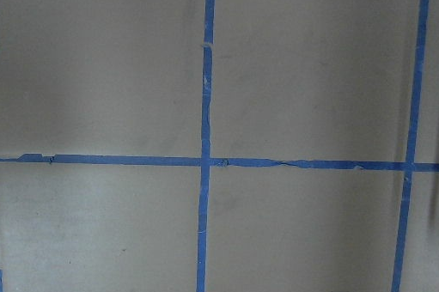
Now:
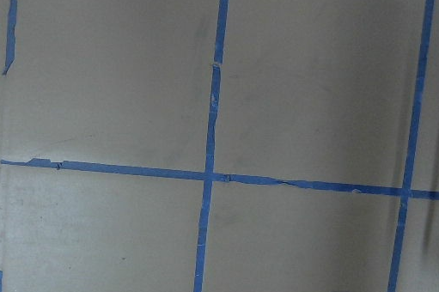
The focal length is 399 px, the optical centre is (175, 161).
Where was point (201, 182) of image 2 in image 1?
[198, 168]
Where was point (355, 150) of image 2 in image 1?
[355, 126]
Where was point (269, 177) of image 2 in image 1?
[267, 159]
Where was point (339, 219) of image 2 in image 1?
[342, 197]
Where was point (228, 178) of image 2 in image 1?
[226, 162]
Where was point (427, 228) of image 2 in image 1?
[432, 201]
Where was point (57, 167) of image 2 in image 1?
[50, 162]
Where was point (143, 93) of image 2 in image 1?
[132, 79]
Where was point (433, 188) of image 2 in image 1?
[437, 160]
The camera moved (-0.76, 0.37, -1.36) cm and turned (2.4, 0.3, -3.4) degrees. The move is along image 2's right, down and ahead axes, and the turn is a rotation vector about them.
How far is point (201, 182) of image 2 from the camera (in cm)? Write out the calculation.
In image 1: (198, 168)
Lens distortion: small
Corrected for the turn = (198, 168) rotated by (-2.4, -0.3, 3.4) degrees = (195, 186)
Shift in x = 195 - 201 = -6 px, too small to triangulate
Depth by eye ≈ 47.1 cm
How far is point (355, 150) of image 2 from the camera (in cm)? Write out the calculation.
In image 1: (355, 126)
Lens distortion: small
Corrected for the turn = (355, 126) rotated by (-2.4, -0.3, 3.4) degrees = (353, 153)
Shift in y = 153 - 150 = 3 px, too small to triangulate
Depth by eye ≈ 46.7 cm
